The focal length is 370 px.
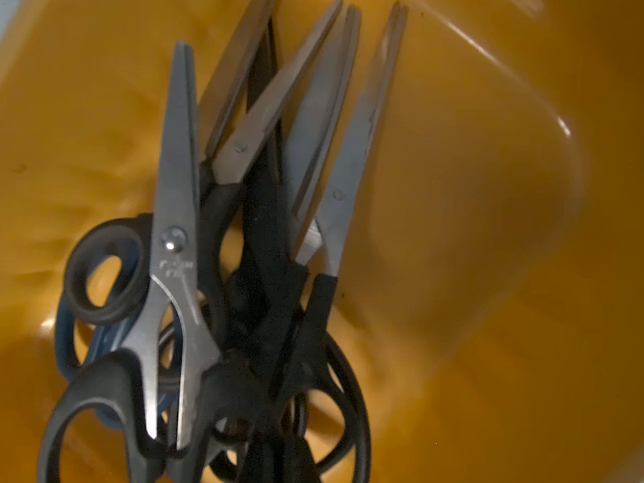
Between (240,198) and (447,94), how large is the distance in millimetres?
80

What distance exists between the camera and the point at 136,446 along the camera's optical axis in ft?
0.29

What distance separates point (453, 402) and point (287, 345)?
0.223ft

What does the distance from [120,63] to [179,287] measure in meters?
0.07

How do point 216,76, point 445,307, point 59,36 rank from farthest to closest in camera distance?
point 445,307
point 216,76
point 59,36

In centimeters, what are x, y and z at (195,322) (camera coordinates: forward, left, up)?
(9.5, 3.4, -2.0)

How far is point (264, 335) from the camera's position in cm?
12.2

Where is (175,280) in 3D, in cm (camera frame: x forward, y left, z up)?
(9.5, 3.9, -1.0)

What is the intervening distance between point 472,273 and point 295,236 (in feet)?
0.22

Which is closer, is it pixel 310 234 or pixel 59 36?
pixel 59 36

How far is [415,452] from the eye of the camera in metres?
0.15

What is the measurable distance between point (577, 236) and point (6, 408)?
0.711ft

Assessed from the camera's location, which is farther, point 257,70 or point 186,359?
point 257,70

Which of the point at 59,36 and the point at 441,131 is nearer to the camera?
the point at 59,36

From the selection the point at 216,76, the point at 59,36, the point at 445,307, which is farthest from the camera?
the point at 445,307

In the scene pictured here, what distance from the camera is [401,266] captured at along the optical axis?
0.15 meters

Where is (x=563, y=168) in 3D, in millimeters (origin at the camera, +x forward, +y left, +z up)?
(141, -81, 23)

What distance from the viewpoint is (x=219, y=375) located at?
93 mm

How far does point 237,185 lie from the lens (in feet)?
0.39

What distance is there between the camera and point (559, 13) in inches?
4.97

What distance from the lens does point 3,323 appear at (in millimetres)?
127

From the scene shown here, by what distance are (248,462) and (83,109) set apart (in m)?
0.10

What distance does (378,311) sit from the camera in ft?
0.49
